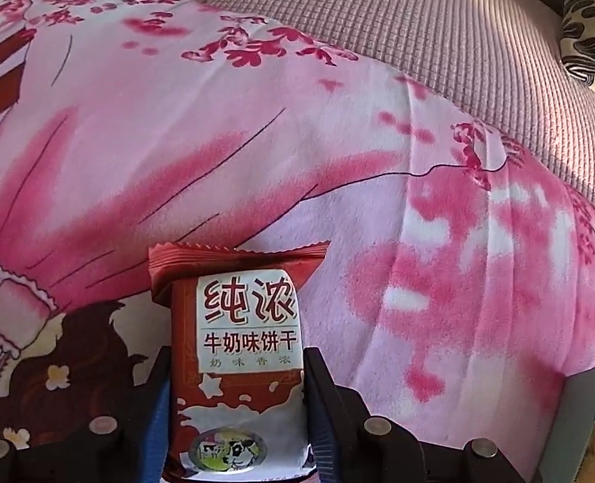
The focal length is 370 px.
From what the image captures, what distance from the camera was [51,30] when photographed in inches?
6.91

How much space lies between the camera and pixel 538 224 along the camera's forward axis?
17.1cm

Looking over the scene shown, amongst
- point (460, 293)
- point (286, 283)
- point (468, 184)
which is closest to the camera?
point (286, 283)

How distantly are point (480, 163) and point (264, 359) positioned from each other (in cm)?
15.8

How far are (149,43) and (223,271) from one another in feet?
0.519

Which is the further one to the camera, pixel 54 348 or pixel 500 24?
pixel 500 24

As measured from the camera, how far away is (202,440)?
8.7cm

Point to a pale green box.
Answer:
(588, 430)

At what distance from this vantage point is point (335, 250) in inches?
5.67

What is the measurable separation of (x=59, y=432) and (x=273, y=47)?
217 mm

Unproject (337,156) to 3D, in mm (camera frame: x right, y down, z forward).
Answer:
(19, -38, 163)

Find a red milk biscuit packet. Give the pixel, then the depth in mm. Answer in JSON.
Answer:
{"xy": [241, 365], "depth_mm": 97}

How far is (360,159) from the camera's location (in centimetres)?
16.5

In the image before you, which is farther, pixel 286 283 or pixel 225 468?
pixel 286 283

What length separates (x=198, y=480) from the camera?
0.086 meters

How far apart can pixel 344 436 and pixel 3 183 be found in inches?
6.41

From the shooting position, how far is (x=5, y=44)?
0.162m

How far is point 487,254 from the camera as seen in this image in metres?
0.156

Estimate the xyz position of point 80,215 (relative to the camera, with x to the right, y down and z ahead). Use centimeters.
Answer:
(-8.6, -1.2, 12.9)
